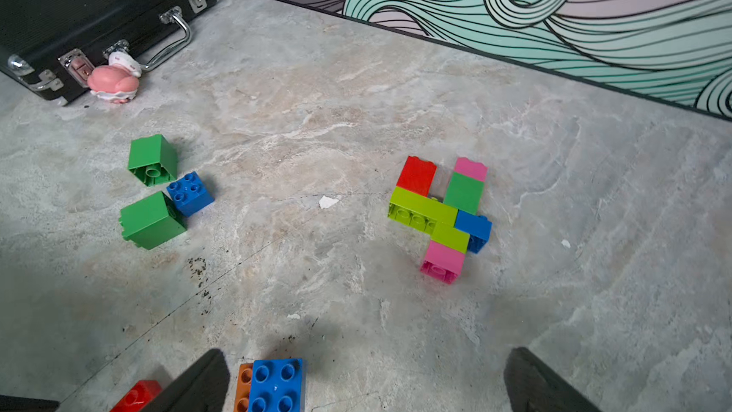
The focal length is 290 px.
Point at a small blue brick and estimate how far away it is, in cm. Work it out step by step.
Position in the image: (190, 192)
Opposite edges: (180, 179), (199, 210)
Apparent size = √((199 - 180)² + (210 - 179)²) = 36 px
Physical size ≈ 3.7 cm
Distance from the camera = focal length × physical size / apparent size = 290 × 3.7 / 36 = 29.8 cm
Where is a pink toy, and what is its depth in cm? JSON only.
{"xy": [113, 79], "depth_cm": 36.4}
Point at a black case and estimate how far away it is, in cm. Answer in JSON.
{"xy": [55, 7], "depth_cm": 37.4}
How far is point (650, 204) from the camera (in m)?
0.330
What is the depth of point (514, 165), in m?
0.352
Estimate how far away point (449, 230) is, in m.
0.271
